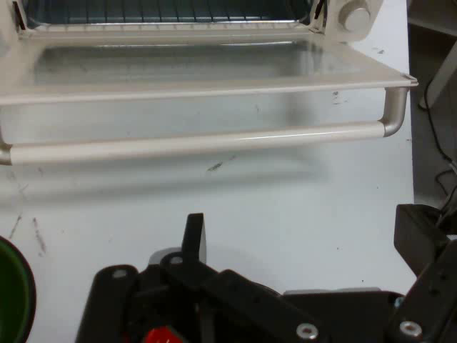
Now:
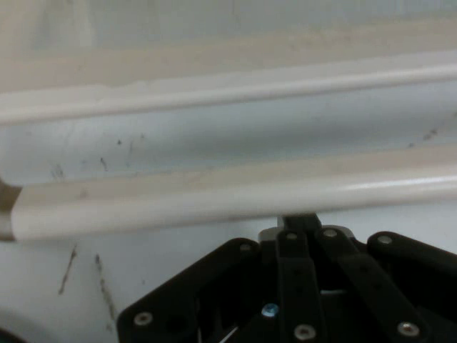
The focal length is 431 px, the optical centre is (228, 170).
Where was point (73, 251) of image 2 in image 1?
[18, 218]
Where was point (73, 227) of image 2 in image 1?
[41, 158]
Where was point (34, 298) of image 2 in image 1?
out of view
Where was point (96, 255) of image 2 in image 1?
[33, 220]
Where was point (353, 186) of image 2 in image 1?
[164, 143]
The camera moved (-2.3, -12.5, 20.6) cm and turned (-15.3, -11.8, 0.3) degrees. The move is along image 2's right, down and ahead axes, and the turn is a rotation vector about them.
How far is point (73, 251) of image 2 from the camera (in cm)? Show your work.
Match in image 1: (18, 218)
Lens distortion: small
Without the rotation = (18, 218) rotated by (15.3, 11.8, -0.3) degrees = (119, 103)
Disparity in y = 103 - 251 = -148 px
Pixels from centre = 103 - 170 = -67 px
Depth = (focal length * move down - pixels from centre * move ahead) / disparity = (431 * (-12.5) - (-67) * 20.6) / (-148) = (-5387.5 - (-1380.2)) / (-148) = -4007.3 / (-148) = 27.1 cm
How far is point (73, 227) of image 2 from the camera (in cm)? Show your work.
Match in image 1: (41, 158)
Lens distortion: small
Without the rotation = (41, 158) rotated by (15.3, 11.8, -0.3) degrees = (134, 44)
Disparity in y = 44 - 227 = -183 px
Pixels from centre = 44 - 170 = -126 px
Depth = (focal length * move down - pixels from centre * move ahead) / disparity = (431 * (-12.5) - (-126) * 20.6) / (-183) = (-5387.5 - (-2595.6)) / (-183) = -2791.9 / (-183) = 15.3 cm
